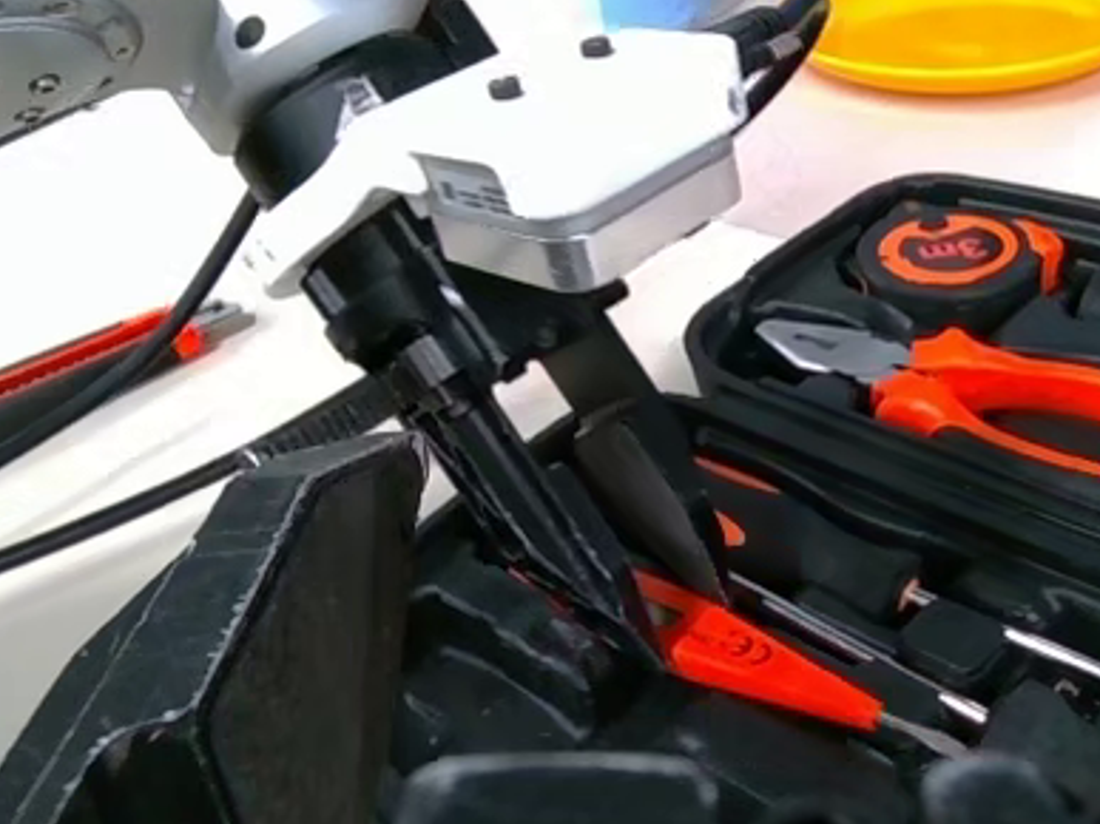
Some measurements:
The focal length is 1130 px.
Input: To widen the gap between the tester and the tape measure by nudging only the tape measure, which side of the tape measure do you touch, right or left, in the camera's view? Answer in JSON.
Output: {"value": "left"}
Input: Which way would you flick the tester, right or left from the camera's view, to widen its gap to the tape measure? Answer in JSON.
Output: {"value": "left"}
